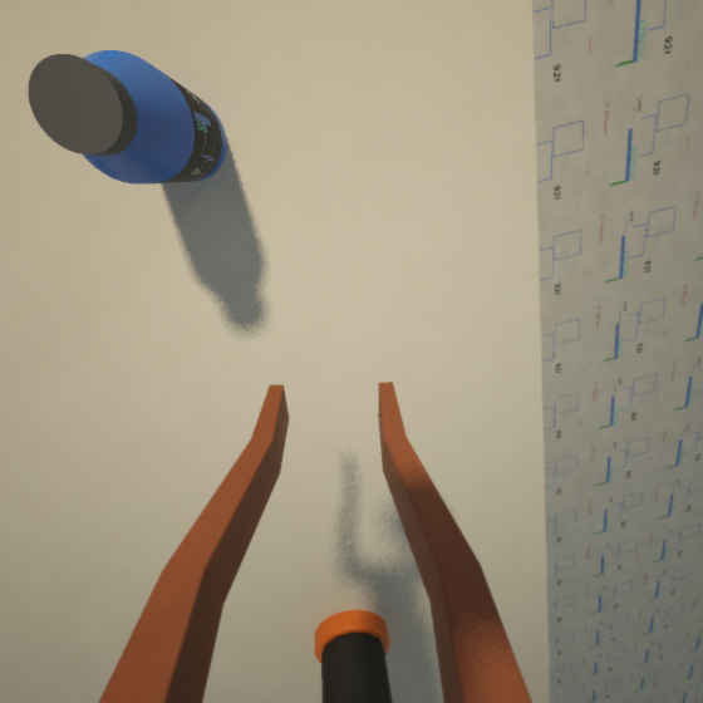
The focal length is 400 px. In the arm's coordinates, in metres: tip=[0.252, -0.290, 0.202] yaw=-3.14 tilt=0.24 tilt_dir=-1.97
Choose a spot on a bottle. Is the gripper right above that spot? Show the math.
Bottle: at (126, 118)
Where the gripper would land: (321, 291)
Offset right in the image ≈ -0.068 m
Offset up in the image ≈ 0.102 m
Image right, in the arm's axes = (cos(yaw), sin(yaw)) = (cos(-3.14), sin(-3.14)) = (-1.000, -0.002)
Image up, in the arm's axes = (-sin(yaw), cos(yaw)) = (0.002, -1.000)
Move = offset right · image right + offset up · image up = -0.068 · (-1.000, -0.002) + 0.102 · (0.002, -1.000) = (0.068, -0.102) m
New position = tip + move = (0.252, -0.290) + (0.068, -0.102) = (0.320, -0.392) m
Distance to move = √(0.068² + (-0.102)²) = 0.123 m
Lined up (within 0.02 m)? 0.123 ≥ 0.02, so no
